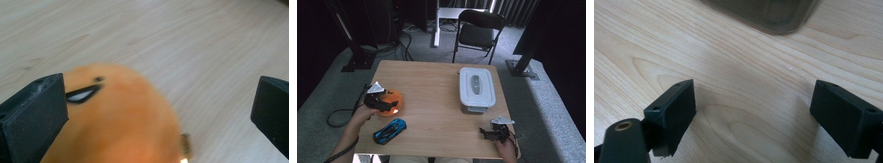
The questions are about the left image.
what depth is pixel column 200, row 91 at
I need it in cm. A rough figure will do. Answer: Roughly 24 cm from the viewpoint.
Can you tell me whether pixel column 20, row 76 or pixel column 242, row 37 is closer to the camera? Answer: Pixel column 20, row 76 is closer to the camera.
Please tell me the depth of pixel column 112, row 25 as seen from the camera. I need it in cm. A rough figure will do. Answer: 29 cm.
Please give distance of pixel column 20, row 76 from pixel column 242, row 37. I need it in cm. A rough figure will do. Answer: Roughly 31 cm in a straight line.
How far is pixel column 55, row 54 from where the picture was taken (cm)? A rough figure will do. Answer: It's roughly 26 cm from the lens.
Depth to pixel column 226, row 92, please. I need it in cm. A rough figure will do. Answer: Around 24 cm.
